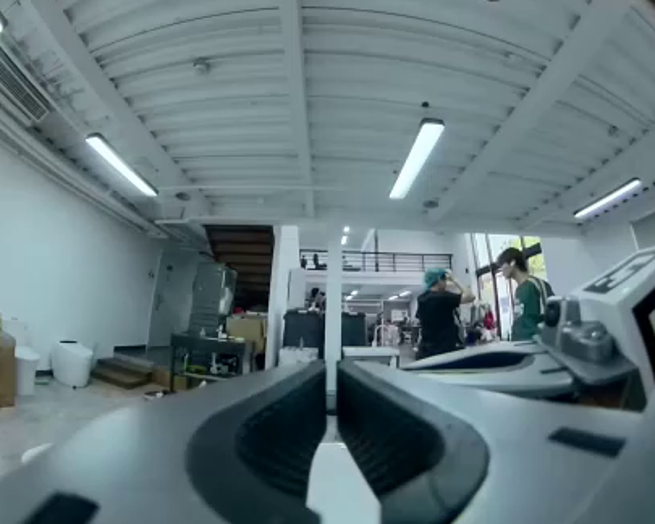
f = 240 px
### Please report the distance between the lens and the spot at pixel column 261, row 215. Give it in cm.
The estimated depth of the spot at pixel column 261, row 215 from the camera is 353.2 cm.

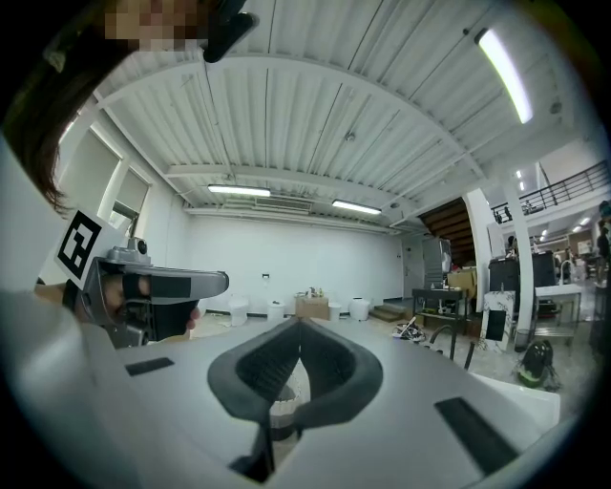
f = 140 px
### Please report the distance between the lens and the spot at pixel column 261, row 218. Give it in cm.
The estimated depth of the spot at pixel column 261, row 218 from the camera is 356.8 cm.

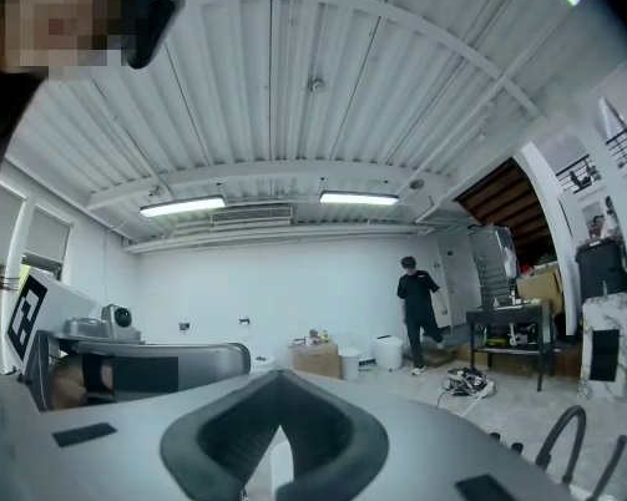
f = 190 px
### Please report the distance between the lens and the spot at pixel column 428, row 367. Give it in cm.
The estimated depth of the spot at pixel column 428, row 367 from the camera is 243.4 cm.

